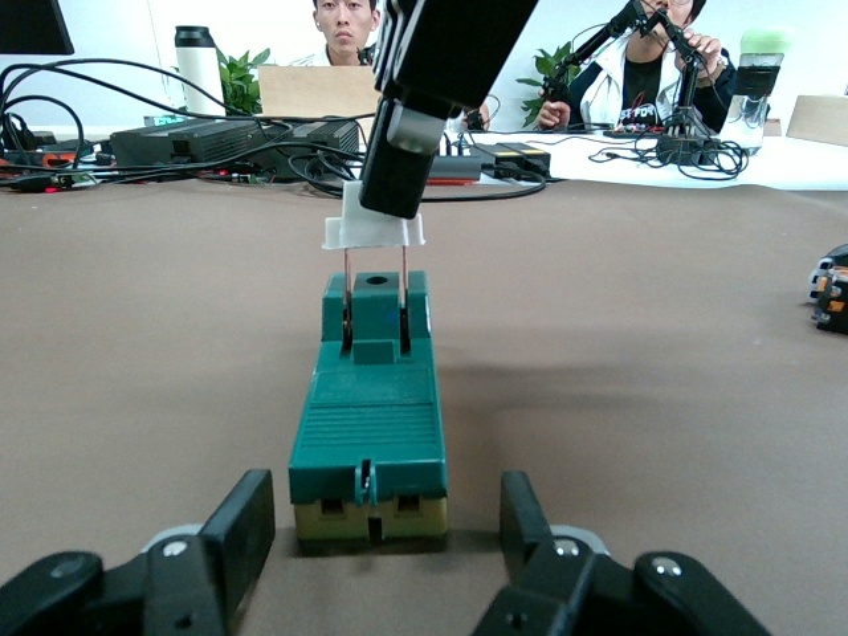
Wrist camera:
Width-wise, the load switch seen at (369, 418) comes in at four centimetres.
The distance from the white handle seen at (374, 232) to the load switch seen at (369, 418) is eight centimetres.
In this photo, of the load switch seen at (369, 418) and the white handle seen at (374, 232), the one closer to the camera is the load switch.
